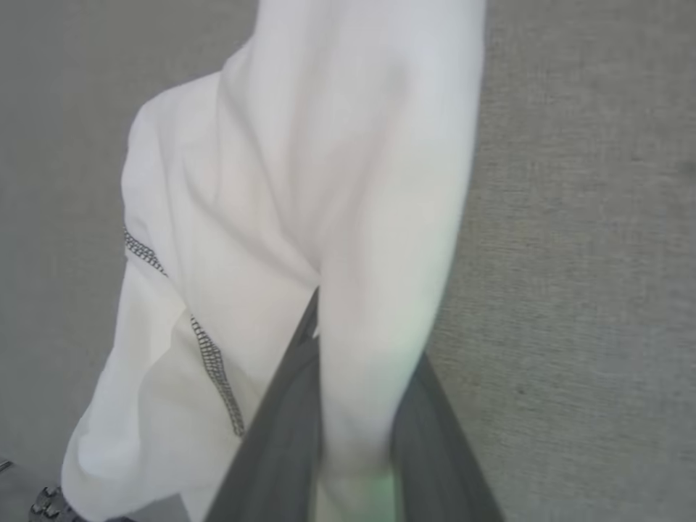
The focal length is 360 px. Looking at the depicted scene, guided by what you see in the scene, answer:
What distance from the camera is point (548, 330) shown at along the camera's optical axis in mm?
141

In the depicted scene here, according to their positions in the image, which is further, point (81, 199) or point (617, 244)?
point (81, 199)

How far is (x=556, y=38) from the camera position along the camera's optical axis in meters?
0.15

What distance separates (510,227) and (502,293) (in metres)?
0.03

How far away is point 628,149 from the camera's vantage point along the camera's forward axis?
0.14 meters

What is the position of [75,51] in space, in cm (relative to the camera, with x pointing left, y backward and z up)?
(18.6, -23.3, 14.4)

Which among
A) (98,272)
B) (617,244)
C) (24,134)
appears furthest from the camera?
(24,134)

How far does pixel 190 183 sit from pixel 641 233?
172 millimetres

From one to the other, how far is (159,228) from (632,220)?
18.9cm

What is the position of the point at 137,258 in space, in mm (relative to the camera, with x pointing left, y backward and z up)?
(97, -163, 1)

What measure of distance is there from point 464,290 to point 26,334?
274 millimetres

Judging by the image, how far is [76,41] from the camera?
0.771 feet

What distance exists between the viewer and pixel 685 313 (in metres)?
0.13

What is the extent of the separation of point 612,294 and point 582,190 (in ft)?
0.14

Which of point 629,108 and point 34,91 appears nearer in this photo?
point 629,108

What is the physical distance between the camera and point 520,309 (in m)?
0.14

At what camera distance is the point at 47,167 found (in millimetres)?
228

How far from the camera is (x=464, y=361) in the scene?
0.15m

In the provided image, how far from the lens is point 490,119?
0.15 m

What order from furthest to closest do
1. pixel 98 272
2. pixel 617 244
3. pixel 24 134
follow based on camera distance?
pixel 24 134 → pixel 98 272 → pixel 617 244

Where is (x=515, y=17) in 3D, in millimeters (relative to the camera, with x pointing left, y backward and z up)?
(-73, -153, 105)

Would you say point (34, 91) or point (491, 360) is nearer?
point (491, 360)

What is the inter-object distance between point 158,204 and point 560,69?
17.7 cm
